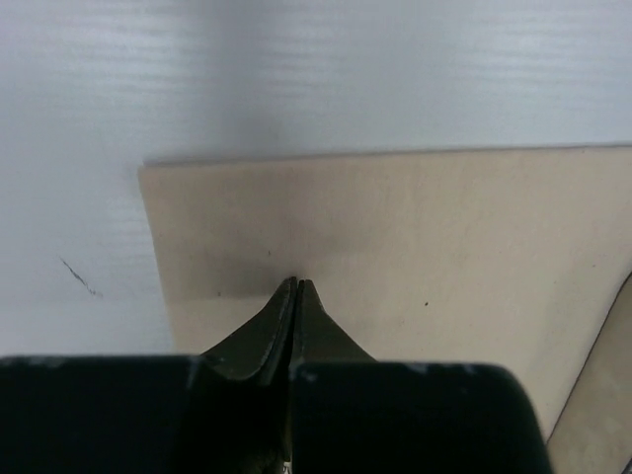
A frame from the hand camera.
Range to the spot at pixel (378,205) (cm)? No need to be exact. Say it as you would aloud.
Fifteen centimetres
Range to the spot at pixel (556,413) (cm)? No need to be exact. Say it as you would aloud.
Twenty-three centimetres
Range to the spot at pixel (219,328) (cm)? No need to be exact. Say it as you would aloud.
Sixteen centimetres
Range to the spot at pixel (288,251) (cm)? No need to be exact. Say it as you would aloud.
Fifteen centimetres
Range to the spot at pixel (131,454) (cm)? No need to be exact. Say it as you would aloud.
Three centimetres
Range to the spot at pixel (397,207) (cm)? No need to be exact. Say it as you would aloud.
Fifteen centimetres
